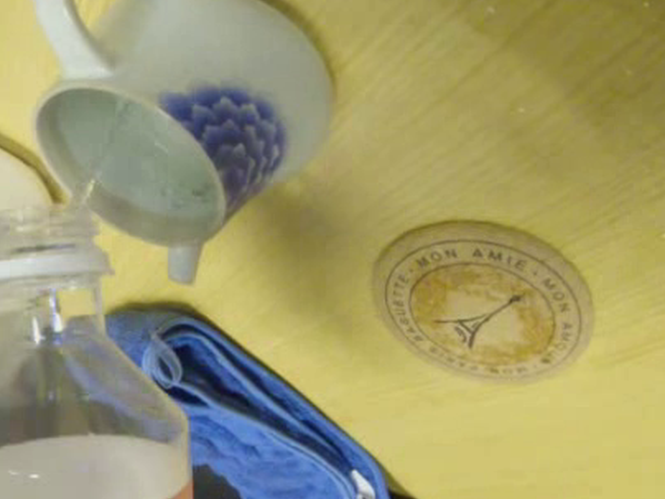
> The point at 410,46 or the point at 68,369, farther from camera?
point at 410,46
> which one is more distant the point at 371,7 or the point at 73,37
point at 371,7
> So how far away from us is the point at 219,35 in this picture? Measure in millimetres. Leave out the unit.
147
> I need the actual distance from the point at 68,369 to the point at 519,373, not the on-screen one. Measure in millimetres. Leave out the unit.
242
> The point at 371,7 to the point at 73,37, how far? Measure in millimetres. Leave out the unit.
103
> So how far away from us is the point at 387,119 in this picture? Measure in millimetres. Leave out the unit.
204
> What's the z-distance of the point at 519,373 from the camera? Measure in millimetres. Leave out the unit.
270
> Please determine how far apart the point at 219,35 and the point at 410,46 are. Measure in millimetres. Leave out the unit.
70
